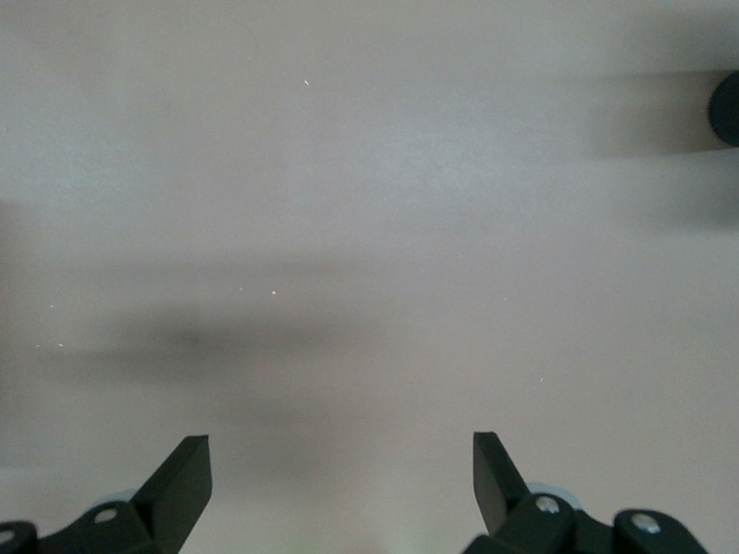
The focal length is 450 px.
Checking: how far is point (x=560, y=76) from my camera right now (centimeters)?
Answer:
56 centimeters.
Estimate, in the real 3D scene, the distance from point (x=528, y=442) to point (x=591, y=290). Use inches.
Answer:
9 inches.
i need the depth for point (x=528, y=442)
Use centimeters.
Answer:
64 centimeters.
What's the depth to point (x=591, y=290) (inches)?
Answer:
24 inches.
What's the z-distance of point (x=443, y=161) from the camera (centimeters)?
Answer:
58 centimeters.
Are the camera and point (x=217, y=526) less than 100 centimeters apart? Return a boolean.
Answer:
True
